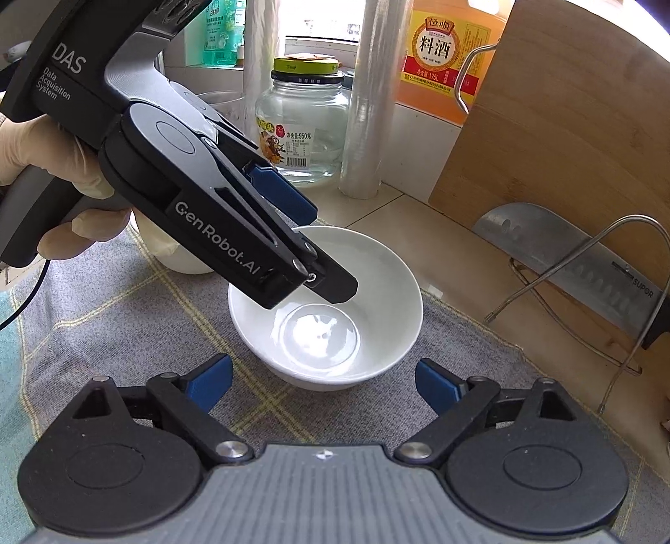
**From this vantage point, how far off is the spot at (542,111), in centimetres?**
16.7 centimetres from the camera.

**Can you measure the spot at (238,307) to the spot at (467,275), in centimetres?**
Close to 21.2 centimetres.

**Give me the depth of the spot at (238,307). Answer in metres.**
Depth: 0.161 metres.

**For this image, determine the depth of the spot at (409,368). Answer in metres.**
Looks like 0.200 metres.

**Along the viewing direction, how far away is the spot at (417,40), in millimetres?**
Roughly 250 millimetres from the viewpoint.

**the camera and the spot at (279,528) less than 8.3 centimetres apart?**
yes

